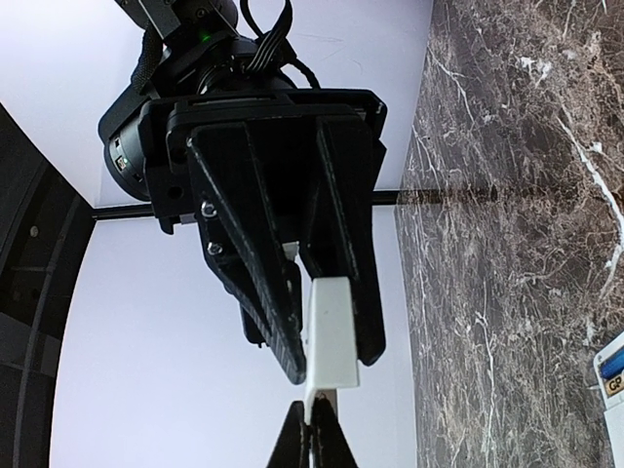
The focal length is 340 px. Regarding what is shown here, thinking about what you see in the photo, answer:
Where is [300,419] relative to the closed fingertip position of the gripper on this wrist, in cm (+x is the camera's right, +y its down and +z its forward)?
(-0.3, -0.6, -1.5)

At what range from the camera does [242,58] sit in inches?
6.13

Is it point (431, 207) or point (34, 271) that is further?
point (34, 271)

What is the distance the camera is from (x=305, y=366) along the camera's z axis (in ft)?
0.27

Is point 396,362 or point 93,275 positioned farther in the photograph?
point 93,275

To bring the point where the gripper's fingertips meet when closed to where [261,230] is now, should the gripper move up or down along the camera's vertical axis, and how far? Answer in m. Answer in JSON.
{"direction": "up", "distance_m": 0.055}

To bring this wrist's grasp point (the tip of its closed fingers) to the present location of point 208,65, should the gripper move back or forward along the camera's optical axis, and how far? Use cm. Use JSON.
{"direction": "forward", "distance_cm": 7.7}

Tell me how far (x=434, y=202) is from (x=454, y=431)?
0.35m

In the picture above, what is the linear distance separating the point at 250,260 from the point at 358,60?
1.894 feet

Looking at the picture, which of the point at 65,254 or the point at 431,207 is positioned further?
the point at 65,254

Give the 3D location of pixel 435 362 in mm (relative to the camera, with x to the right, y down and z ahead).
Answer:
(214, 207, 491)

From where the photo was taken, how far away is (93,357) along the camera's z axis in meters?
0.74

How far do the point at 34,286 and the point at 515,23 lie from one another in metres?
3.25

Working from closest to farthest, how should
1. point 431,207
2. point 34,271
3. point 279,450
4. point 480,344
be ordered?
point 279,450 → point 480,344 → point 431,207 → point 34,271

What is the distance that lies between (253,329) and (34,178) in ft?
10.50

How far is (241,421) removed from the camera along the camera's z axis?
649mm

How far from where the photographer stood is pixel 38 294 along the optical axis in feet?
7.31

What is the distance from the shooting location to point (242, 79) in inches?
5.67

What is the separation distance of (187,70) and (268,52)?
68mm

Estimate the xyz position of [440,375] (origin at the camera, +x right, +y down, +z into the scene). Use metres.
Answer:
(0.212, 0.218, 0.460)

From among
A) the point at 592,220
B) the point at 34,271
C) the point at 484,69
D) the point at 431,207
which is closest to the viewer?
the point at 592,220

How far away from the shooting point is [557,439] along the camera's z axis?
0.542 feet

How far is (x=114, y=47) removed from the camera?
0.49 m

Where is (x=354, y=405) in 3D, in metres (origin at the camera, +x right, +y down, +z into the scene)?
(0.107, 0.360, 0.642)

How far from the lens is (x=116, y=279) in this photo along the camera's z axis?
2.826 ft

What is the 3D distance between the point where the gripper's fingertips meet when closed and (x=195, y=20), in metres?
0.20

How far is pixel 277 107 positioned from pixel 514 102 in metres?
0.24
